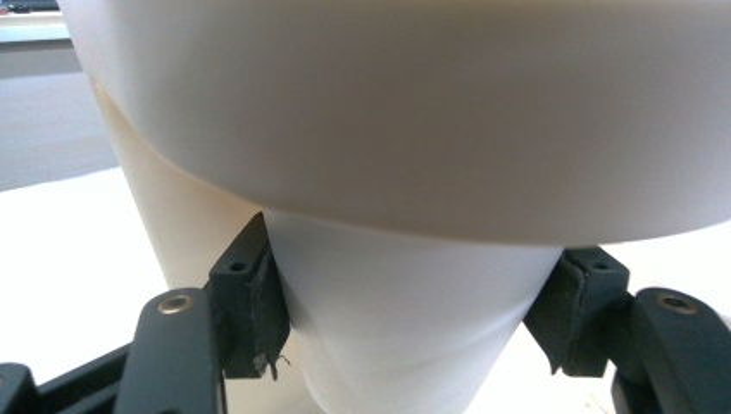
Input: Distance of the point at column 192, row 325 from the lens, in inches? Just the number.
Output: 2.4
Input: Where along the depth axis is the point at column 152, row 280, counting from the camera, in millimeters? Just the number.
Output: 277
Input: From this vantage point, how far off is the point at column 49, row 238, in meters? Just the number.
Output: 0.327
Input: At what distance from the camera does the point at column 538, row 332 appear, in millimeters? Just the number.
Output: 83
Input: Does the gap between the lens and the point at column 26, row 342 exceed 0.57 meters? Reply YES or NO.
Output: NO
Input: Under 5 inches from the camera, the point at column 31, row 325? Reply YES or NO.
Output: NO
